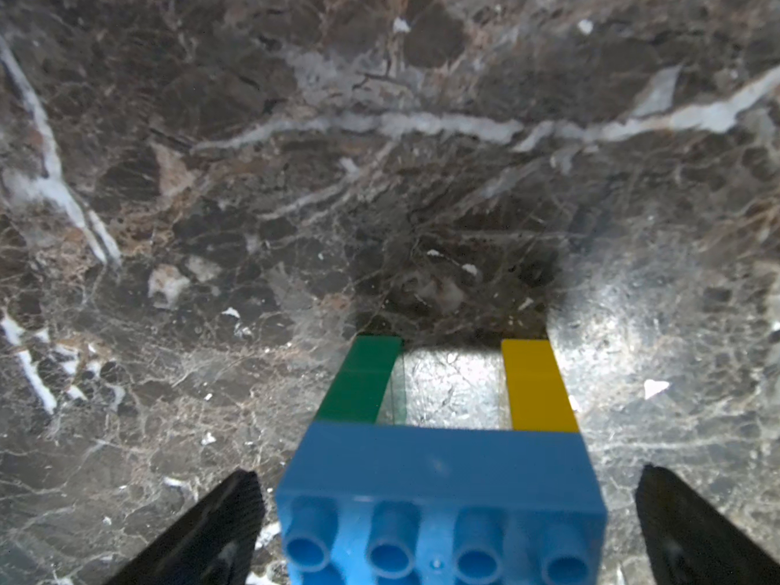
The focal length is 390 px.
Moving the yellow leg near (x=538, y=388) which way, right or left, would make it more off-centre in the picture?

right

Is a small rightward camera yaw a good way to centre the yellow leg near (x=538, y=388)?

yes

